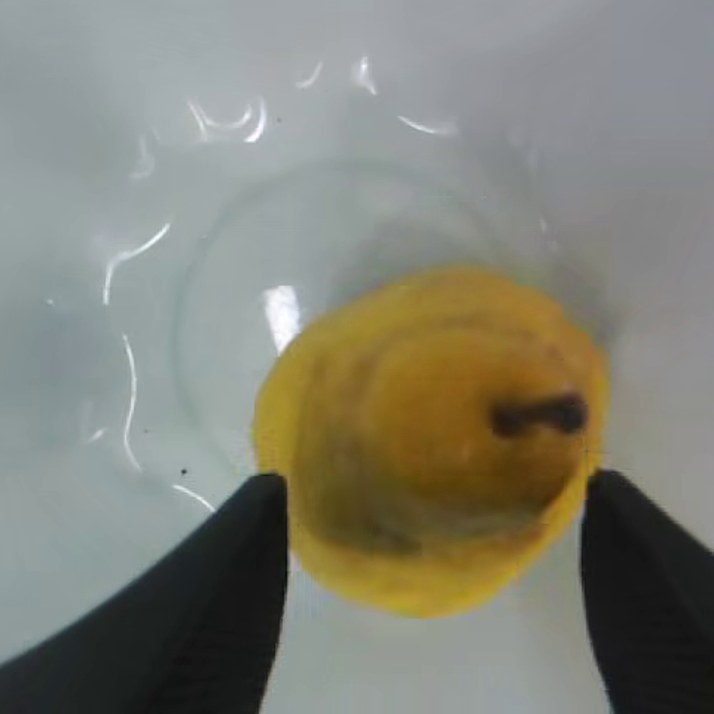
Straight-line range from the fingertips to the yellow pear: 20 millimeters.
